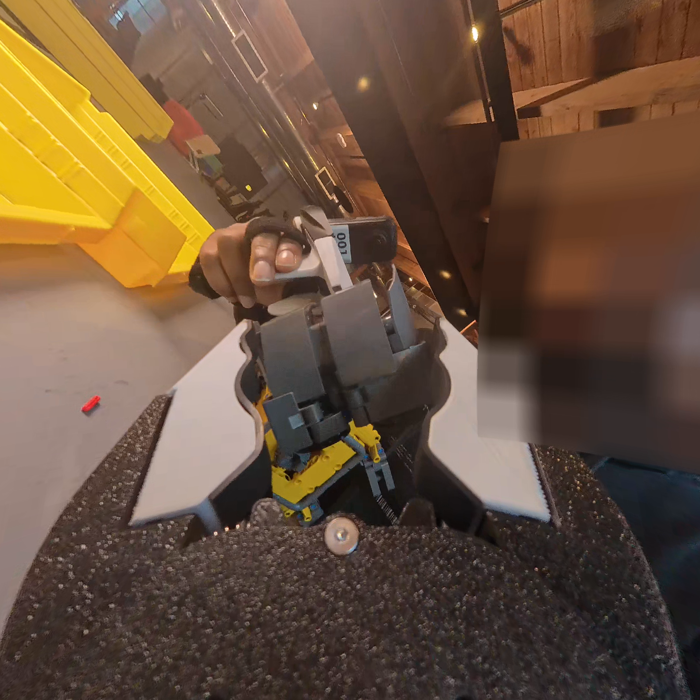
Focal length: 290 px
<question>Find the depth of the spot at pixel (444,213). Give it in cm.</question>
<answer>The depth is 432.5 cm.</answer>
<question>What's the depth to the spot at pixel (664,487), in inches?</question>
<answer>About 10.2 in.</answer>
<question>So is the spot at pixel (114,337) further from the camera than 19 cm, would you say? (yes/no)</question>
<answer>yes</answer>
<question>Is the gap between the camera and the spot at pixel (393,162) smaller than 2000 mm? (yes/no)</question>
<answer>no</answer>
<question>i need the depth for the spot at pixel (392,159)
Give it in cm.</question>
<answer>384.1 cm from the camera.</answer>
